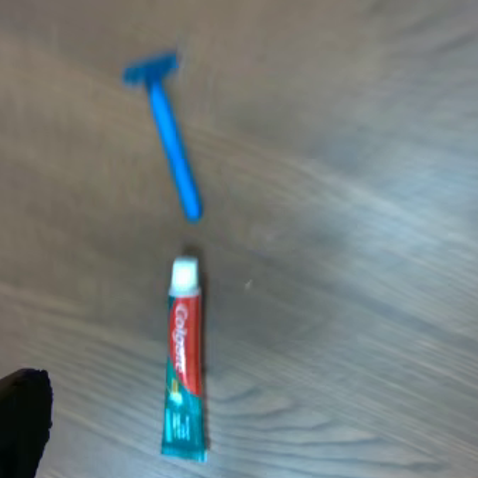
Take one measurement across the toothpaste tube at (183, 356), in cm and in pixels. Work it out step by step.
Physical size ≈ 14.5 cm
Opposite edges: (183, 257), (183, 457)
Size in pixels = 457 - 257 = 200 px
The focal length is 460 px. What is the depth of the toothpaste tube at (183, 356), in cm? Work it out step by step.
Distance = focal length · physical size / size in pixels = 460 · 14.5 / 200 = 33.4 cm
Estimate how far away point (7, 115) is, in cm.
33.2
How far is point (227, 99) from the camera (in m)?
0.32
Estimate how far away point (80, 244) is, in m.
0.33
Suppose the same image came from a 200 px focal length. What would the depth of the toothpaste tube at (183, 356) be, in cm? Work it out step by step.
Distance = focal length · physical size / size in pixels = 200 · 14.5 / 200 = 14.5 cm
